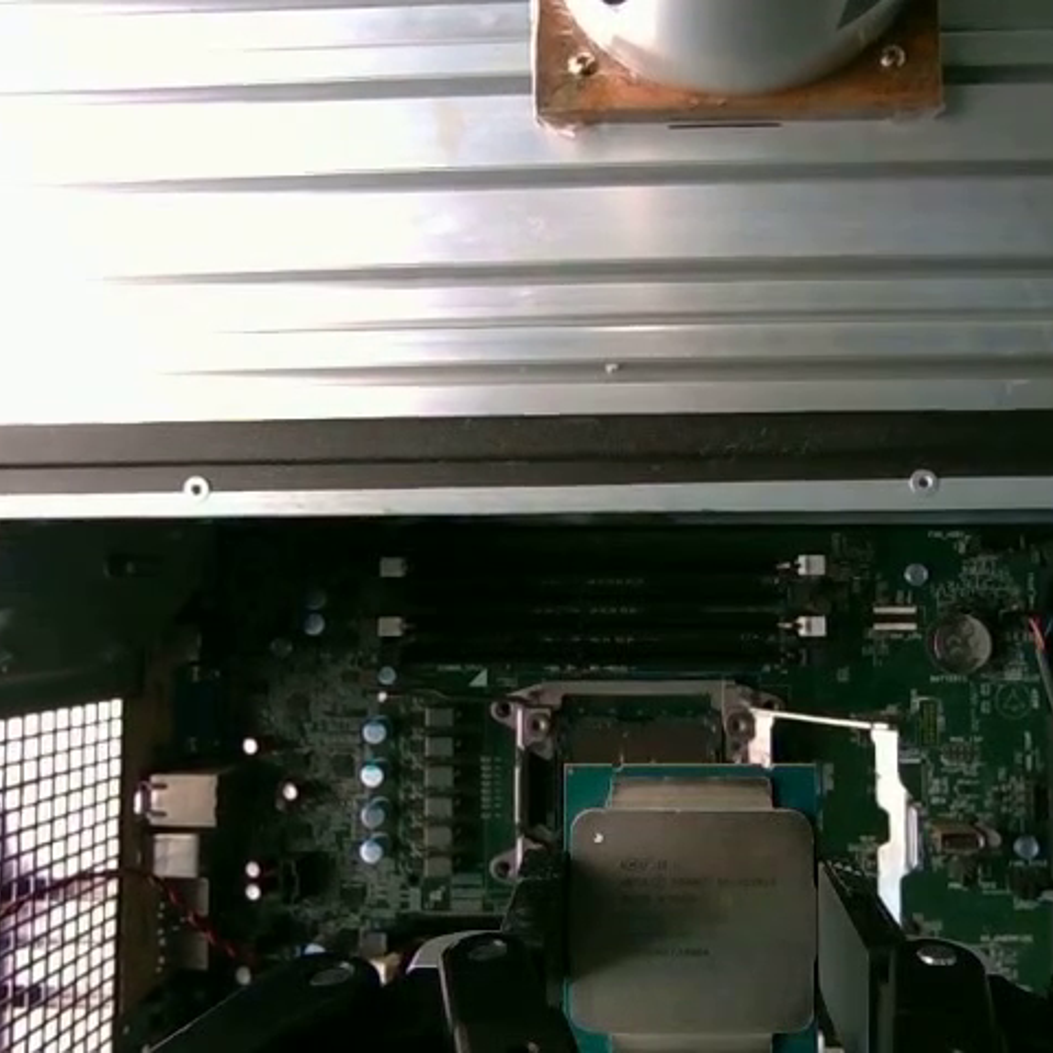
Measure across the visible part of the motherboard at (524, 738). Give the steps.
Actual span ~ 30.4 cm
Endpoints: (178, 725), (1044, 758)
Apparent span = sqrt((1044 - 178)**2 + (758 - 725)**2) = 867 px
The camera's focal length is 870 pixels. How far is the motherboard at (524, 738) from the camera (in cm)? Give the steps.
Depth = focal length * actual span / apparent span = 870 * 30.4 / 867 = 30.5 cm
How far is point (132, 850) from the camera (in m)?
0.28
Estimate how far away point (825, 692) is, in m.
0.30
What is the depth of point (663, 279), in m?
0.34
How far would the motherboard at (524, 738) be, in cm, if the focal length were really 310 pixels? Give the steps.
Depth = focal length * actual span / apparent span = 310 * 30.4 / 867 = 10.9 cm
